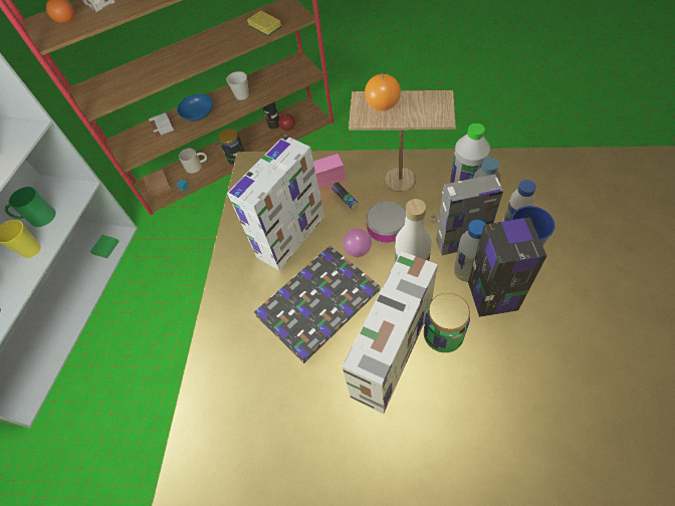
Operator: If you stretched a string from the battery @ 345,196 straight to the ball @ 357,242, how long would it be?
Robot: ~146 millimetres
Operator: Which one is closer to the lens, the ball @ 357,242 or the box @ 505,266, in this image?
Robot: The box is closest.
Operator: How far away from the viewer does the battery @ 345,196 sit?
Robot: Around 1008 millimetres.
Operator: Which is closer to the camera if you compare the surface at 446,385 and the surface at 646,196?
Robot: The closer one is the surface at 446,385.
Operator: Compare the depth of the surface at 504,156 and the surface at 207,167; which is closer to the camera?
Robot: Going with the surface at 504,156.
